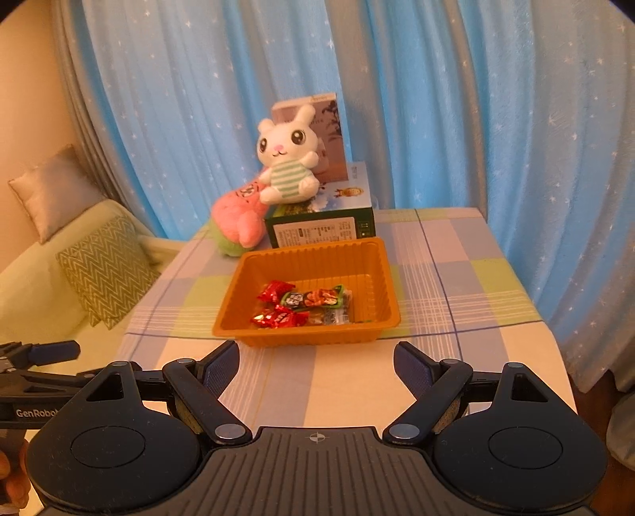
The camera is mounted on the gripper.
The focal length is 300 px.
Toward the white bunny plush at (287,145), the zigzag cushion at (106,267) needs a camera-frame move of 34 inches to the right, 8 inches up and 22 inches back.
Compared with the zigzag cushion at (106,267), the orange plastic tray at (356,264) is, in distance from the camera, closer.
Which way the orange plastic tray at (356,264) moves to reach the zigzag cushion at (106,267), left or right in the image: left.
direction to move the green box at (340,212) to reach the zigzag cushion at (106,267), left or right: left
Compared with the zigzag cushion at (106,267), the green box at (340,212) is, in distance from the camera, closer.
For the orange plastic tray at (356,264) versus the white bunny plush at (287,145) in the camera frame, the vertical direction is down.
